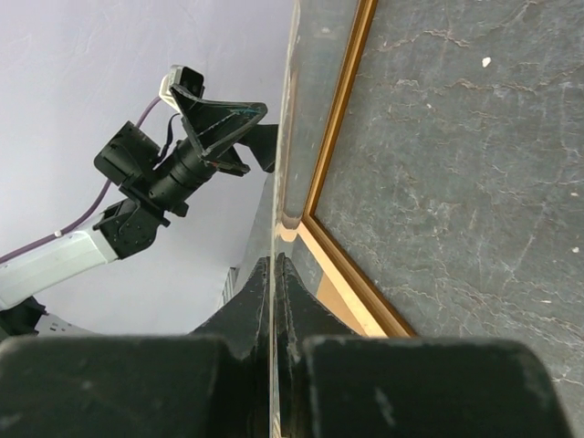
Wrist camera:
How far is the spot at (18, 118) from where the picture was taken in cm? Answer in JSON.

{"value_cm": 70.1}

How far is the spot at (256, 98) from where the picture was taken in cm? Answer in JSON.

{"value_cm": 76.5}

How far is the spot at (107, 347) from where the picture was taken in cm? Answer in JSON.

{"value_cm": 3.3}

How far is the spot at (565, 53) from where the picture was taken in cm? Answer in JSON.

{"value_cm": 20.2}

